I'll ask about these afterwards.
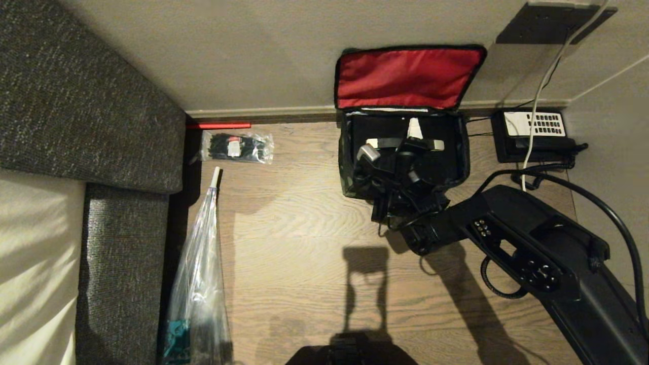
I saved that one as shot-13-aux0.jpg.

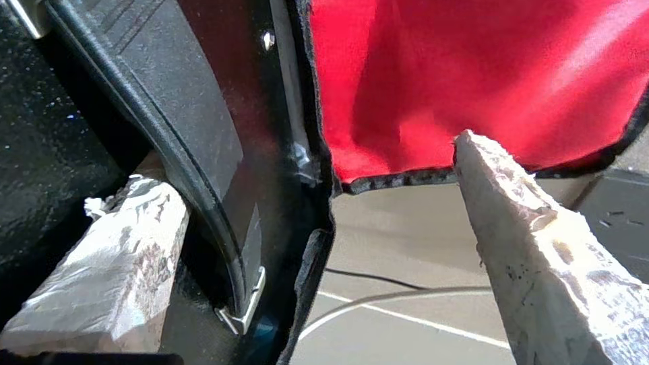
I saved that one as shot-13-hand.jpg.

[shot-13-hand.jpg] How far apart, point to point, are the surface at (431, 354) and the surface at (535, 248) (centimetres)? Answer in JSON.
{"answer_cm": 56.8}
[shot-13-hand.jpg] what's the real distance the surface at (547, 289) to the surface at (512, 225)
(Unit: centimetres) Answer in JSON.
{"answer_cm": 1.6}
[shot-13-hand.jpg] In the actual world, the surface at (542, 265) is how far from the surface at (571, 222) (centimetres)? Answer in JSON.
{"answer_cm": 1.3}
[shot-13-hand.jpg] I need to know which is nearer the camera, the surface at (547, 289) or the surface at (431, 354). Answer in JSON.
{"answer": "surface at (547, 289)"}
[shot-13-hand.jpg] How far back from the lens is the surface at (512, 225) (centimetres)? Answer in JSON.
{"answer_cm": 9.7}
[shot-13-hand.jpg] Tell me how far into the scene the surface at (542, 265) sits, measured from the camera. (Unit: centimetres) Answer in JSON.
{"answer_cm": 8.6}
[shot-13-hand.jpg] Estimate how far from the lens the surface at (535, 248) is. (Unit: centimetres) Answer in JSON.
{"answer_cm": 8.8}
